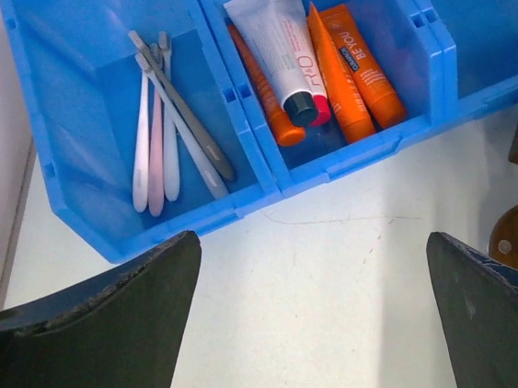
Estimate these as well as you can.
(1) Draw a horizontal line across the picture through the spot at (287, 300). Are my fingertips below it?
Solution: No
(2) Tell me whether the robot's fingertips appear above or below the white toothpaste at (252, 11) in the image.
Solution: Below
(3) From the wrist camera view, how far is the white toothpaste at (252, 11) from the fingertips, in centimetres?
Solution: Around 33.4 centimetres
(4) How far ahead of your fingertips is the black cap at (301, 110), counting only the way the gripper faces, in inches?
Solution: Around 7.6 inches
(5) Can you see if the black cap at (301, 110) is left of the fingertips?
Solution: Yes
